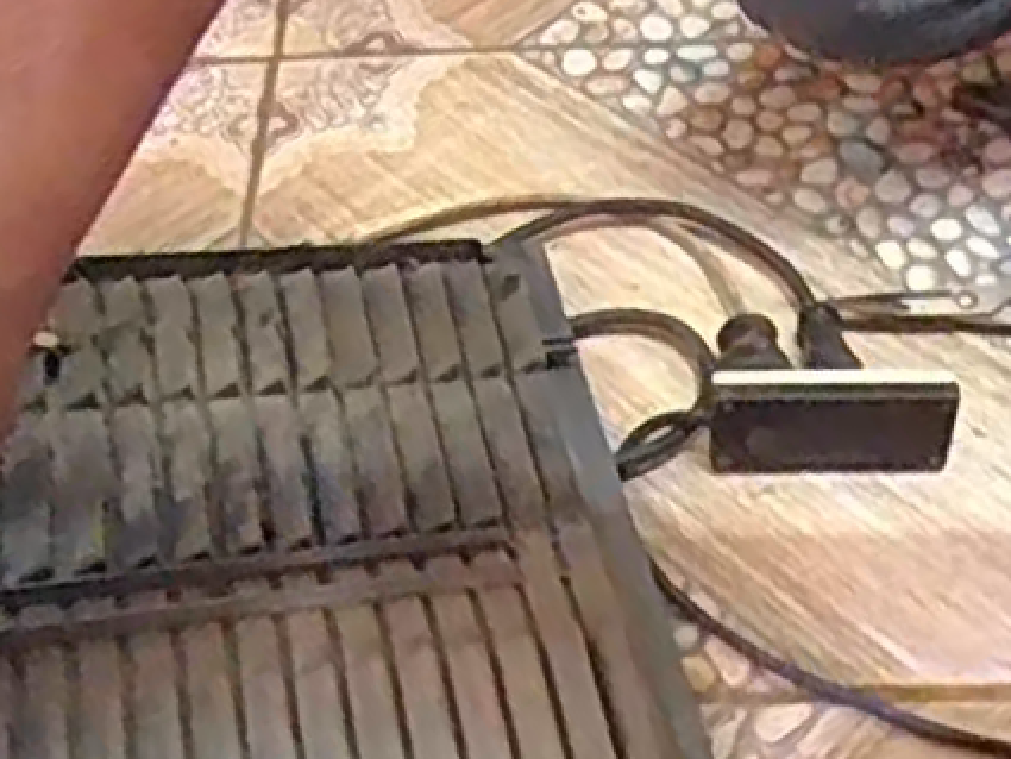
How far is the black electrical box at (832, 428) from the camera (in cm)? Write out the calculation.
Edge pixels: (705, 423), (956, 420)
Real span ≈ 10.6 cm
Span in the image = √((956 − 705)² + (423 − 420)²) = 251 px
Focal length ≈ 1450 px
Distance from the camera = focal length × real span ÷ span in the image = 1450 × 10.6 ÷ 251 = 61.2 cm
